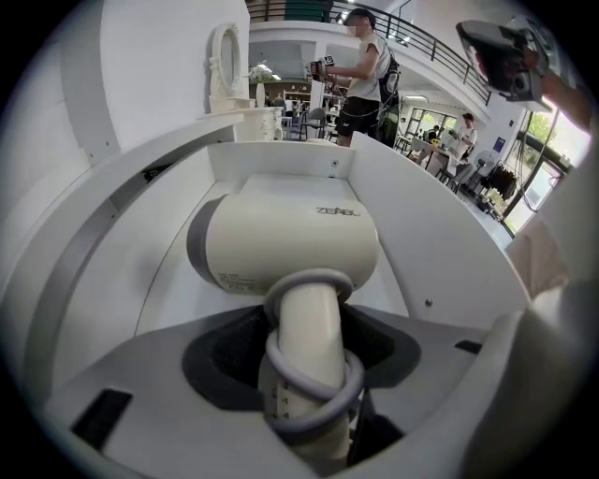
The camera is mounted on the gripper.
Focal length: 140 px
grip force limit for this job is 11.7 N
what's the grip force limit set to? the grip force limit is 11.7 N.
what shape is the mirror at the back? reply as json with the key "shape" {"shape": "oval"}
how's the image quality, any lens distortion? strong fisheye distortion, dark corners
Depth of point (291, 311) from the viewer, in cm? 6.7
Depth-wise, which is further back, point (255, 123) or the hair dryer located at (282, 246)? point (255, 123)
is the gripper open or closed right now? the gripper looks open, with its two sides apart.
